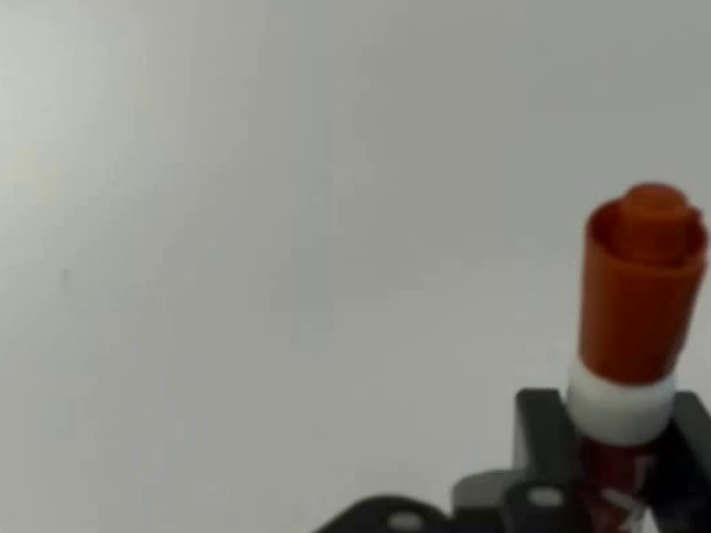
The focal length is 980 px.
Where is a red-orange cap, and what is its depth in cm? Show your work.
Position in the image: (647, 239)
Endpoints: (637, 383), (650, 183)
Size in the image = sqrt((650 - 637)^2 + (383 - 183)^2) = 200 px
True size ≈ 3.0 cm
Depth = focal length * true size / size in the image = 980 * 3.0 / 200 = 14.7 cm
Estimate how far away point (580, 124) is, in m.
0.321
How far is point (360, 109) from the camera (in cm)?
30.6
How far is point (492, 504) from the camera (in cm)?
13.4
